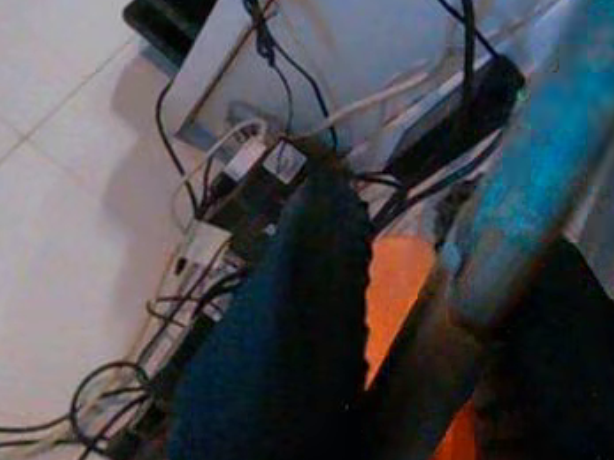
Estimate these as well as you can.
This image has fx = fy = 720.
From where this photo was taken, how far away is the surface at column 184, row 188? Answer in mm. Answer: 902 millimetres
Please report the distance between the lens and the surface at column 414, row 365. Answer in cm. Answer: 7.9 centimetres
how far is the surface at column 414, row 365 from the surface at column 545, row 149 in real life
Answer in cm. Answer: 2.9 centimetres
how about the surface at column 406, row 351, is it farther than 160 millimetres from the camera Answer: No
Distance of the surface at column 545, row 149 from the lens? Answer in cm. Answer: 6.2 centimetres
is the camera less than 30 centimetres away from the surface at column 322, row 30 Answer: No
